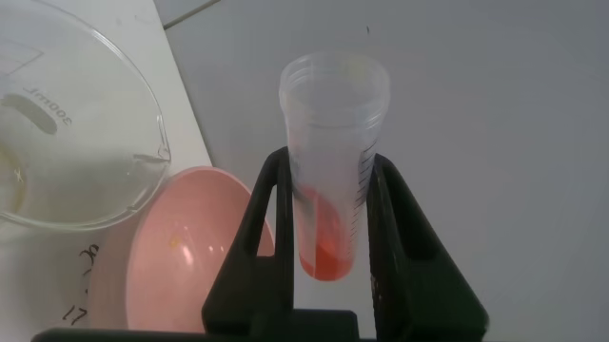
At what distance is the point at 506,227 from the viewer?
270 mm

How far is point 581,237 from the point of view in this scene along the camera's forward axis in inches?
10.03

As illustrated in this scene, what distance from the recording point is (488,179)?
0.867 ft

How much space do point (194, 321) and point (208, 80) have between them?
225 mm

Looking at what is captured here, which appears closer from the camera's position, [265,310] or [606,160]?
[265,310]

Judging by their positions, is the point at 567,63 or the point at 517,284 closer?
the point at 567,63

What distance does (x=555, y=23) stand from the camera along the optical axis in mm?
223

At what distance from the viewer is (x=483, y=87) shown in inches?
9.74

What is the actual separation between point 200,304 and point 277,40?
0.787ft

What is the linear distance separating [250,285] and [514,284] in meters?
0.303

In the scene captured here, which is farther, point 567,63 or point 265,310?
point 567,63

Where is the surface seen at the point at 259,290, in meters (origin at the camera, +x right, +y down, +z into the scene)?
(-0.010, 0.027, 0.072)

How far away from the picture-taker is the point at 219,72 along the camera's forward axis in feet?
1.014

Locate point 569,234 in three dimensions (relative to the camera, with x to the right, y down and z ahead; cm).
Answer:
(22.5, 5.0, 25.7)

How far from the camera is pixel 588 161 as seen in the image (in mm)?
239

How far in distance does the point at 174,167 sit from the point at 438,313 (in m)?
0.270

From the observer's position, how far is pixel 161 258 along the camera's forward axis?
234mm
